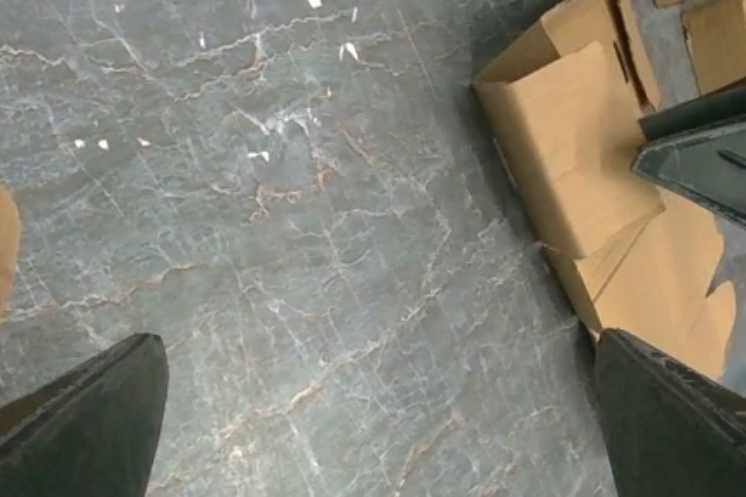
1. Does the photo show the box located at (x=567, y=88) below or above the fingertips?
Above
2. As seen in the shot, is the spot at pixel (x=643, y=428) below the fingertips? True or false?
True
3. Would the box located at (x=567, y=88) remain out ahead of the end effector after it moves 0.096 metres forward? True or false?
True
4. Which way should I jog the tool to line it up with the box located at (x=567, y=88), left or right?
Right
